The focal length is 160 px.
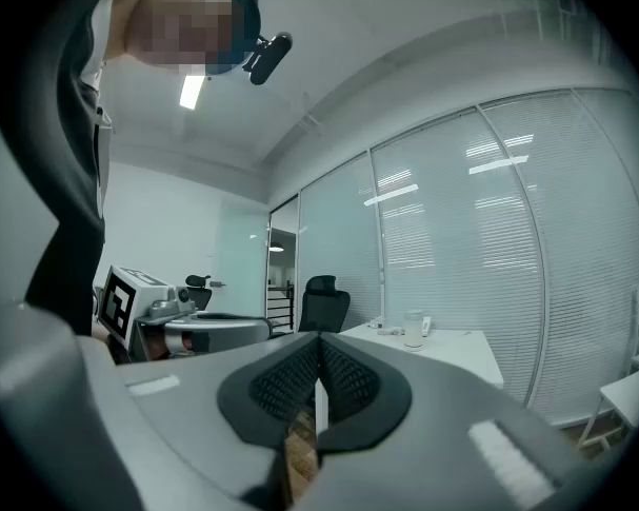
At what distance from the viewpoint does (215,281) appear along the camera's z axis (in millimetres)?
2062

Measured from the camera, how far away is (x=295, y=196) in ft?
7.658

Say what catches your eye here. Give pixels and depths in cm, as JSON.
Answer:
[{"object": "bottle", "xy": [414, 328], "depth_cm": 61.6}]

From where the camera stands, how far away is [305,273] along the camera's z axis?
1.876 metres

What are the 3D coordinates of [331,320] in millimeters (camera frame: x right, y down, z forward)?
(92, 521, 1215)

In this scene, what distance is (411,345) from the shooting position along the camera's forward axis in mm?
603

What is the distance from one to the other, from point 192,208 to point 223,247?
76.6 centimetres

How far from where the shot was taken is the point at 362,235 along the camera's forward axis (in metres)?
1.391

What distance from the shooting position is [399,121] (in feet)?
3.913

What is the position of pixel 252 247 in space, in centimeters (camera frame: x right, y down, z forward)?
(-113.7, -14.3, 257.4)

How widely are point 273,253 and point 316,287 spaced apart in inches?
66.21

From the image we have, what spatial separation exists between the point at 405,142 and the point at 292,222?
2182 millimetres

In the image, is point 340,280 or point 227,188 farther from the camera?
point 227,188

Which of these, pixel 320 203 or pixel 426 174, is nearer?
pixel 426 174

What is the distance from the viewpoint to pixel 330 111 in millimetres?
1914

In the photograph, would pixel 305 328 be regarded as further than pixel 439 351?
Yes

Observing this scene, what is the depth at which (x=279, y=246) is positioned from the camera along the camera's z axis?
115.15 inches

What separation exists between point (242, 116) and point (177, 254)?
2.273 m
